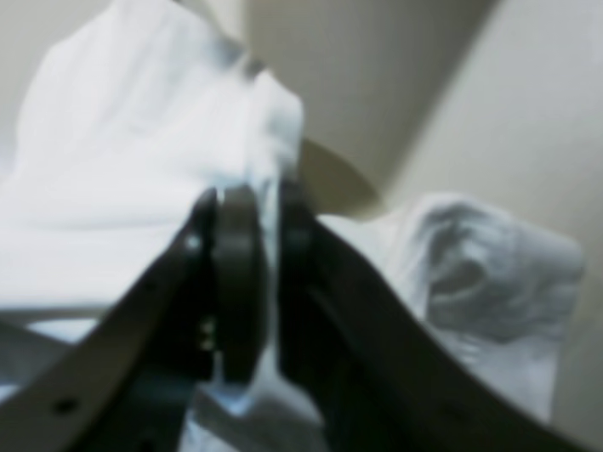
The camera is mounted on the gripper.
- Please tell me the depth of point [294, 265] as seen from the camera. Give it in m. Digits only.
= 0.094
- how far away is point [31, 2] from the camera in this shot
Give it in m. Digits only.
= 0.288
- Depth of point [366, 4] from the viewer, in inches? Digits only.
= 7.9
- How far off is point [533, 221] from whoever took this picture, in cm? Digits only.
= 16.9
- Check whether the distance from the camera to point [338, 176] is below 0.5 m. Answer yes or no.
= yes
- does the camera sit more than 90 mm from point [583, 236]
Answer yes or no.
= yes
